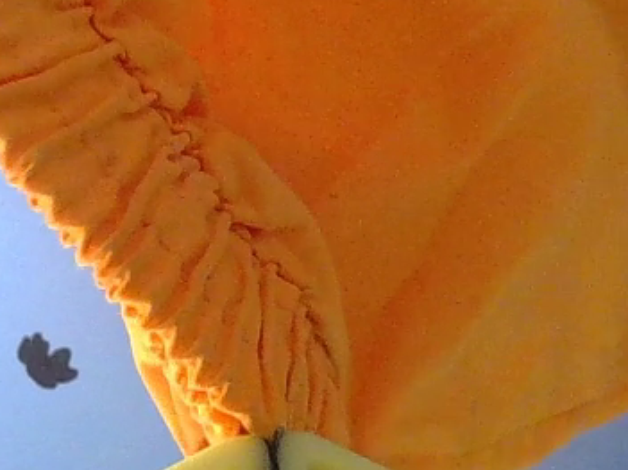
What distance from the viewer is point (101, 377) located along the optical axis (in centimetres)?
46.0

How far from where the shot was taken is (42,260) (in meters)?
0.434

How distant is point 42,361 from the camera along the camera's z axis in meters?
0.451

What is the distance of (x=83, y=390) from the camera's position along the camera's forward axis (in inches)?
18.11

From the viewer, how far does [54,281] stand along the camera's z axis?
439 millimetres

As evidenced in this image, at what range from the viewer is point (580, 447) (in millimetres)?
523
